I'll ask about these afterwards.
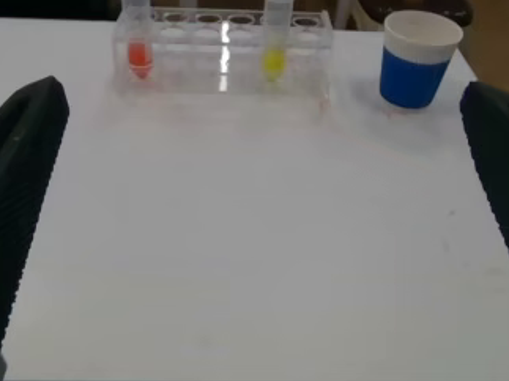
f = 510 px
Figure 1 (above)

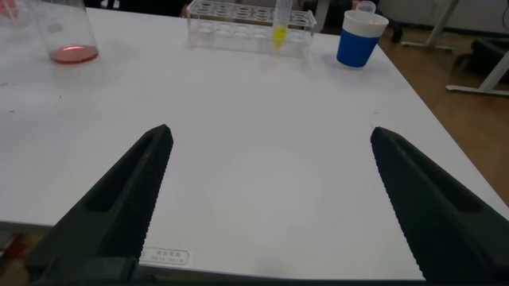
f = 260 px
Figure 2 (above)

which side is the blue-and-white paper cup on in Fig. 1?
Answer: Right.
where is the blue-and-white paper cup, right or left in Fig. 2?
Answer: Right.
